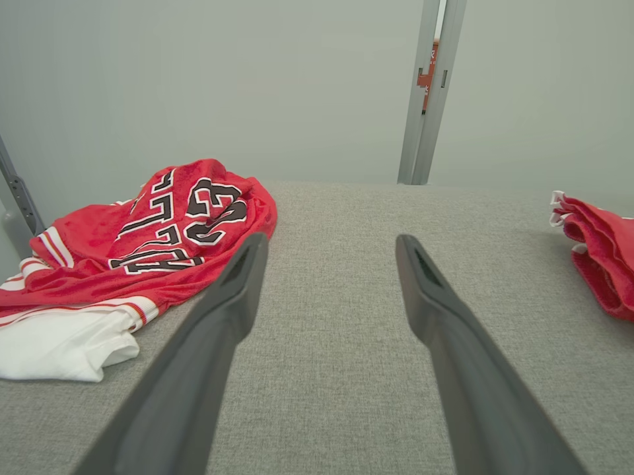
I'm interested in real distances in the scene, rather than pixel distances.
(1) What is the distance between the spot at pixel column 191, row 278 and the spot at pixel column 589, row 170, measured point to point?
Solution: approx 927 millimeters
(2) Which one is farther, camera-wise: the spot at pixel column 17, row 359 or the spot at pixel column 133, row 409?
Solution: I'd go with the spot at pixel column 17, row 359.
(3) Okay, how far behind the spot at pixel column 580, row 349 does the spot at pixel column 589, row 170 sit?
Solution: I'd say 524 millimeters.
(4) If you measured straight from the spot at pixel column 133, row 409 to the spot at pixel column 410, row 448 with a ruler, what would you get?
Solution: About 174 millimeters apart.
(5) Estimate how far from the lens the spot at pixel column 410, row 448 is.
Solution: Roughly 180 millimeters.
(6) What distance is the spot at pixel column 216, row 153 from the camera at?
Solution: 758 millimeters from the camera.
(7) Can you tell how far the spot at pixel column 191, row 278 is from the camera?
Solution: About 267 millimeters from the camera.
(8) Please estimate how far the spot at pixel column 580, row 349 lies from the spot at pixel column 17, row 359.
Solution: The distance is about 389 millimeters.
